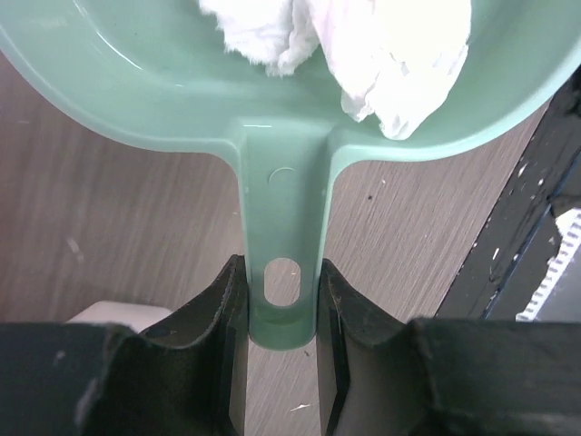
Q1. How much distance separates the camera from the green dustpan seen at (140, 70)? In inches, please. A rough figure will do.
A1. 4 inches

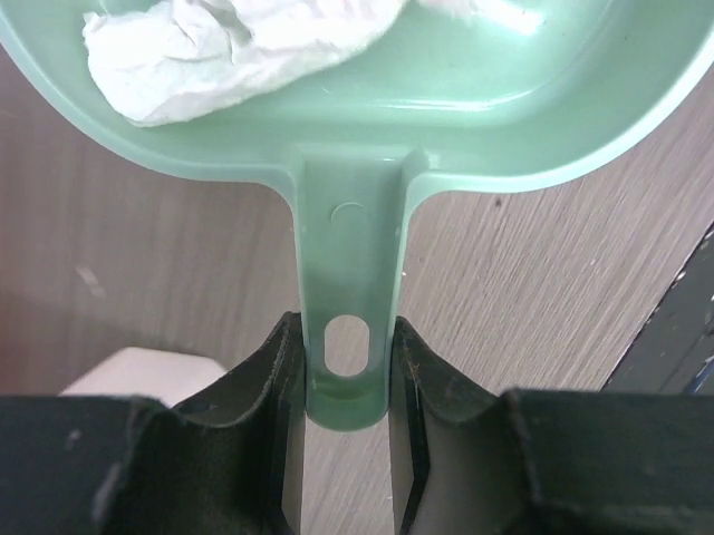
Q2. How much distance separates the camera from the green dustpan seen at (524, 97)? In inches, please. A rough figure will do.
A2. 4 inches

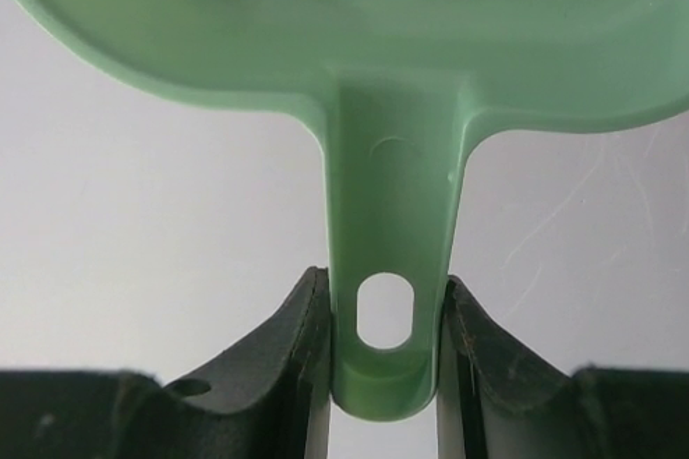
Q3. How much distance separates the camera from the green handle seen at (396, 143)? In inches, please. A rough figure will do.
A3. 4 inches

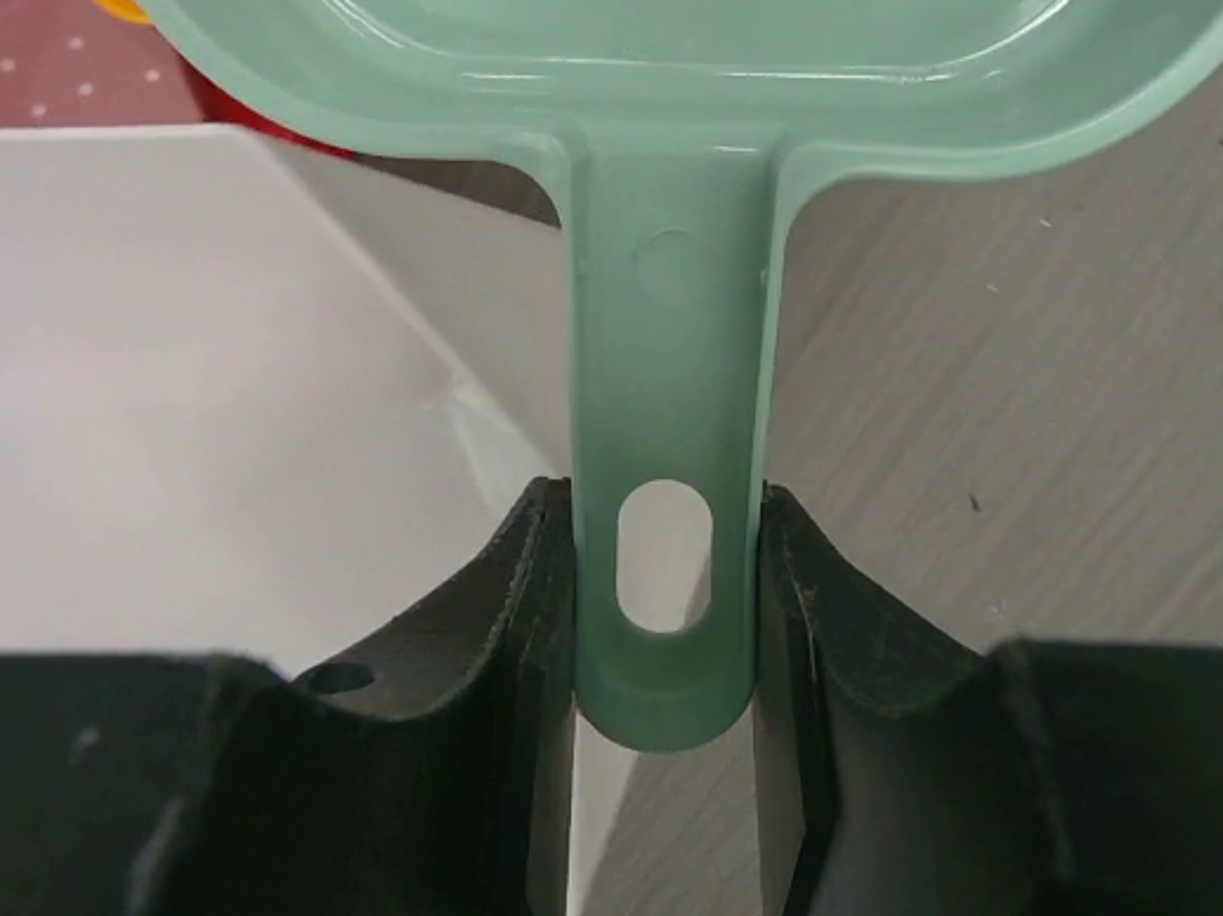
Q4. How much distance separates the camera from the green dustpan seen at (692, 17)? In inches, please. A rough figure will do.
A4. 5 inches

